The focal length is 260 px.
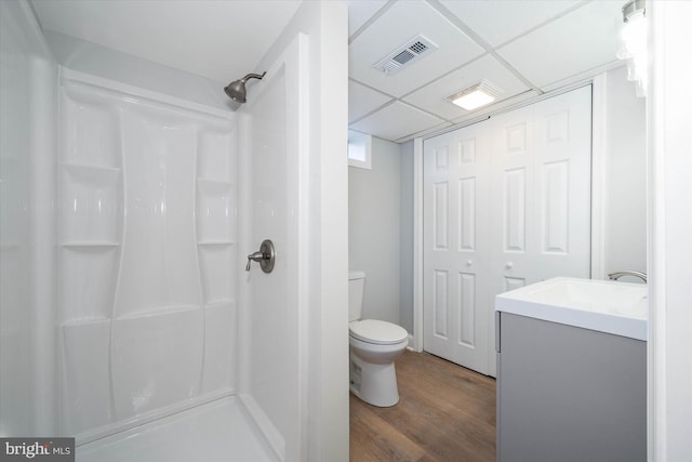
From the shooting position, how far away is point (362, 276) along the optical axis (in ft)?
6.98

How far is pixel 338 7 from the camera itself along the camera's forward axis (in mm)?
1038

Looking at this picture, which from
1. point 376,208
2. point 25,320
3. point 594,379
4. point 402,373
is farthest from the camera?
point 376,208

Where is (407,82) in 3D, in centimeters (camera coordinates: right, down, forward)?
(39, -94, 162)

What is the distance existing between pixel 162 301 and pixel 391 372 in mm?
1527

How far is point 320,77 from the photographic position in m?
0.99

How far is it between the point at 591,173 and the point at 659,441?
176 centimetres

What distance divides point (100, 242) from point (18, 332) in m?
0.50

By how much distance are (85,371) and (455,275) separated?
8.32 feet

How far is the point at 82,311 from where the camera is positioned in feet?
4.31

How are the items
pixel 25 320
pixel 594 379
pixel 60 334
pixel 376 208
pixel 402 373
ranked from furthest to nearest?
pixel 376 208 → pixel 402 373 → pixel 60 334 → pixel 25 320 → pixel 594 379

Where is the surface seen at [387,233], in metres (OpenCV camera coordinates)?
(0.43, 0.02, 2.63)

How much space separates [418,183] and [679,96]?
2.21 metres

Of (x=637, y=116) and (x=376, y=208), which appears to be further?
(x=376, y=208)

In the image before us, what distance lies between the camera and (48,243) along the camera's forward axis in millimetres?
1157

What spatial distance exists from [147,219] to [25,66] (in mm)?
758

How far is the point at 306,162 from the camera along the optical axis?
1.07m

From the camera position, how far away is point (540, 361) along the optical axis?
0.91 metres

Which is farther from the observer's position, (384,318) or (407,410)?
(384,318)

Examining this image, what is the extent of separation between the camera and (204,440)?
1.35 meters

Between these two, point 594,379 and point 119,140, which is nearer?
point 594,379

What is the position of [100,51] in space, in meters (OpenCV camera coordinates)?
(-1.30, -0.95, 1.35)

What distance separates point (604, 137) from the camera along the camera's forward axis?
1.56m
